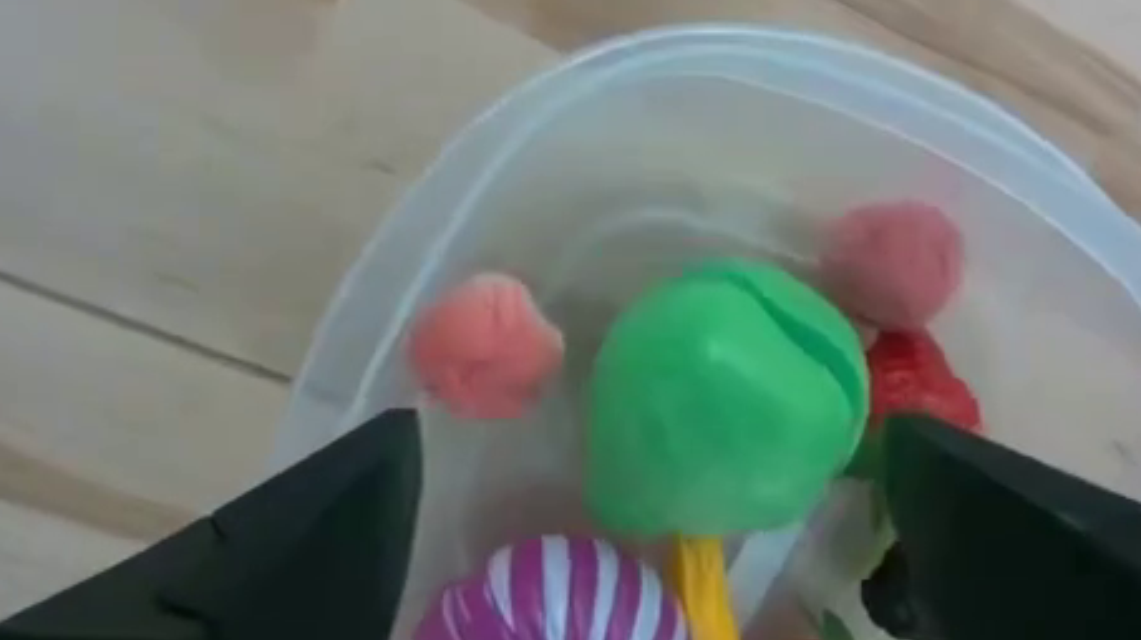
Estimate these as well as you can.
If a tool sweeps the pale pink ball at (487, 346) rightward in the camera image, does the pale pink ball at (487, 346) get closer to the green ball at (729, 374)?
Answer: yes
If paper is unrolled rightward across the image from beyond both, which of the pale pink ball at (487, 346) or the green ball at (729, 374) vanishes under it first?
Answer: the pale pink ball
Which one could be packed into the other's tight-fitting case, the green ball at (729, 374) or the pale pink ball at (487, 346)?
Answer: the pale pink ball
